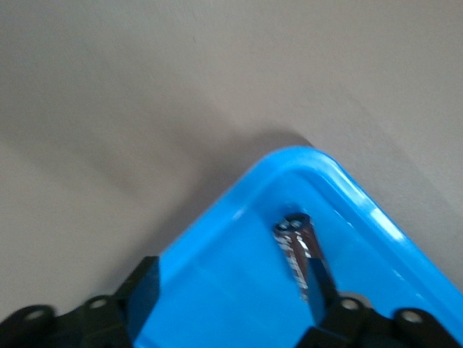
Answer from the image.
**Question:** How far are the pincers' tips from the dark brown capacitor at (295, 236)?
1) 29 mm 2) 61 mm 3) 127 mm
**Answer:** 2

